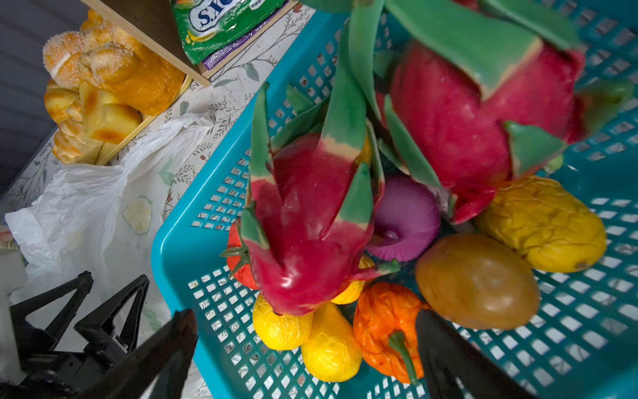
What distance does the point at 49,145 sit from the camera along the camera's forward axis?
48.3 centimetres

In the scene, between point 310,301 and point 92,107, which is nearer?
point 310,301

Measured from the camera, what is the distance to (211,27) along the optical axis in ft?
0.904

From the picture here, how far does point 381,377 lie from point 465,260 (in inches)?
5.78

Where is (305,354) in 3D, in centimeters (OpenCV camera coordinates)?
(-0.2, 13.9, 20.7)

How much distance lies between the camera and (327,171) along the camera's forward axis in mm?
134

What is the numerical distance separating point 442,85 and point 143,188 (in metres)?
0.432

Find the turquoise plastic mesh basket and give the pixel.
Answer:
(179,248)

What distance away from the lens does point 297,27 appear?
29.4 centimetres

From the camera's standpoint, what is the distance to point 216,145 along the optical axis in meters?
0.328

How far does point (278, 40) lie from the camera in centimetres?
30.3

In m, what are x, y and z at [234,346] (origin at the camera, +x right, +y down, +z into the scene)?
(-0.066, 0.128, 0.201)

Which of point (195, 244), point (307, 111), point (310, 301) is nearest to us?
point (310, 301)

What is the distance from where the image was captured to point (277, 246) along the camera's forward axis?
127mm

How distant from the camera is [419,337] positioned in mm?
93

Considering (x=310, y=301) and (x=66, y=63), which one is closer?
(x=310, y=301)

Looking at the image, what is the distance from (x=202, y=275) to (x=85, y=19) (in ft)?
1.671

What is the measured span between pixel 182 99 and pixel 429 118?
0.372 metres
